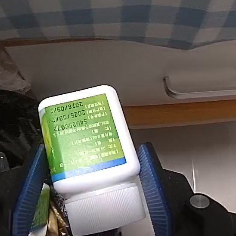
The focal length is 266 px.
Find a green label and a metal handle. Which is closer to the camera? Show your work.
Green label: pixel (88, 144), depth ≈ 11.5 cm
Metal handle: pixel (205, 93), depth ≈ 28.3 cm
Compare the depths: 11.5 < 28.3
Closer: green label
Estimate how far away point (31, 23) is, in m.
0.140
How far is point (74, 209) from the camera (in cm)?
10.7
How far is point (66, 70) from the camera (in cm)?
26.0
